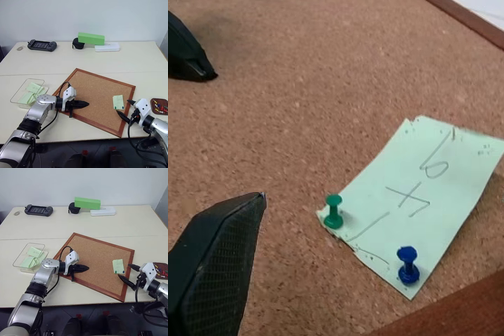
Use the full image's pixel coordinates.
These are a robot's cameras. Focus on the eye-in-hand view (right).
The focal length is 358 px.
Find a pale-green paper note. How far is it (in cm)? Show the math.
Position in the image: (415, 199)
Edge pixels: (377, 156), (463, 224)
Span in pixels = √((463 - 377)² + (224 - 156)²) = 110 px
Real span ≈ 5.0 cm
Distance = focal length × real span / span in pixels = 358 × 5.0 / 110 = 16.3 cm
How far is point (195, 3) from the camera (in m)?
0.301
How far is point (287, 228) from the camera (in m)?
0.142
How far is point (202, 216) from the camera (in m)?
0.079
